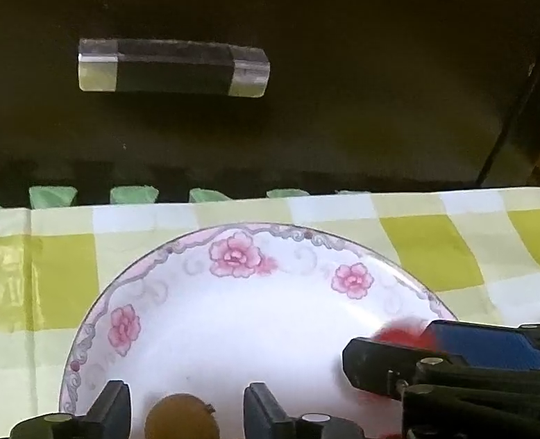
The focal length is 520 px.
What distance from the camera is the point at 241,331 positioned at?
22.8 cm

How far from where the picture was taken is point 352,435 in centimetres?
9.4

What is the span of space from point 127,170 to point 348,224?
5.16 inches

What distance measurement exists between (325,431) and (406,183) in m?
0.266

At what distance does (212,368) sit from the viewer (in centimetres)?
21.3

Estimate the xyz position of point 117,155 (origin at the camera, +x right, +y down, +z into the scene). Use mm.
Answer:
(-82, -35, 273)

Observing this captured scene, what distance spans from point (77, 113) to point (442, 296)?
222 mm

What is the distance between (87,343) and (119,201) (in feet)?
0.378

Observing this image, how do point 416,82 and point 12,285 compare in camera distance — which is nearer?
point 12,285

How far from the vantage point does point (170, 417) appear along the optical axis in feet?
0.558

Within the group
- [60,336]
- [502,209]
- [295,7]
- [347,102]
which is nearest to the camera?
[60,336]

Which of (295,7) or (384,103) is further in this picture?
(384,103)

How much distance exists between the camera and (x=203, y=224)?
0.919 ft

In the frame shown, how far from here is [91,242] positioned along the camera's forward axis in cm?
25.3

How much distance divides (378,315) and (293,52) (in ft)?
0.447

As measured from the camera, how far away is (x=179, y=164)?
28.8 cm

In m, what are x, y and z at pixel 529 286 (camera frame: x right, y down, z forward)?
(0.170, 0.038, 0.307)

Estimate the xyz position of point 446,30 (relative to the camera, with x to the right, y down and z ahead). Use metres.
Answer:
(0.101, -0.106, 0.266)

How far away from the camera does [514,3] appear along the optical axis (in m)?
0.260

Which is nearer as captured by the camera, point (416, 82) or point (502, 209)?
point (416, 82)

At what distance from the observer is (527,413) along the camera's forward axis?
100 millimetres

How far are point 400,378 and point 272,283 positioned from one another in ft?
0.303

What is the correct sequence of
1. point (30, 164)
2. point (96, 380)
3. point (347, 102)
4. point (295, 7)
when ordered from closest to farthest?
point (96, 380) < point (295, 7) < point (30, 164) < point (347, 102)
